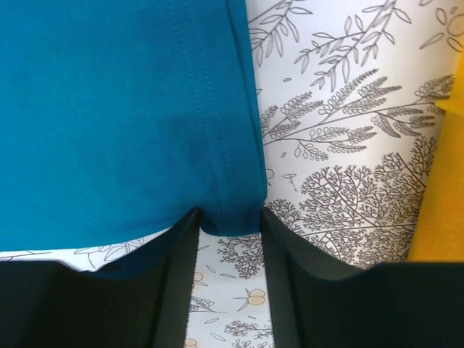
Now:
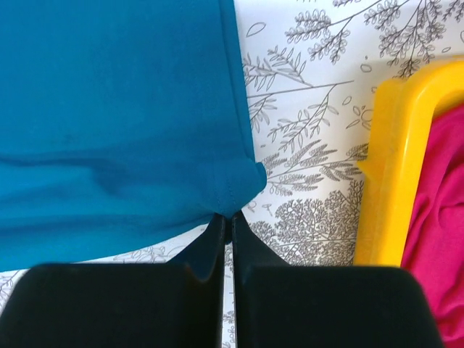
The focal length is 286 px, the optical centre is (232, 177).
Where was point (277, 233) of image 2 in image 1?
[302, 217]
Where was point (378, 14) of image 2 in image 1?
out of view
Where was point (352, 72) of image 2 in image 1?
out of view
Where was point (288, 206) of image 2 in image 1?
[320, 177]
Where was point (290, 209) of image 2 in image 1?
[323, 182]
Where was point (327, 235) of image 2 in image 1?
[373, 219]
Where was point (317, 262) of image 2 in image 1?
[355, 258]
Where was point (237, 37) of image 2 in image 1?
out of view
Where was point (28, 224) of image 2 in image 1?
out of view
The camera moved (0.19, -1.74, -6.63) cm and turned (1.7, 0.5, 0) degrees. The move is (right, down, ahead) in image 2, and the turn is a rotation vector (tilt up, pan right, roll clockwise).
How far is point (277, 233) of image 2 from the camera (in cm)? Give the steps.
Same point in image 1: (302, 217)
Lens distortion: small
Without the rotation = (302, 217) rotated by (-1.7, -0.5, 0) degrees = (300, 226)
Parallax in x = 300 - 277 = 23 px
Pixels from centre = 300 - 232 = 68 px
Depth = (focal length * move right - pixels from centre * move ahead) / parallax = (286 * 0.19 - 68 * (-6.63)) / 23 = (54.34 - (-450.84)) / 23 = 505.18 / 23 = 22.0 cm
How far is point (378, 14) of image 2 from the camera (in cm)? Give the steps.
Same point in image 1: out of view, so can't triangulate
Depth: about 15.5 cm
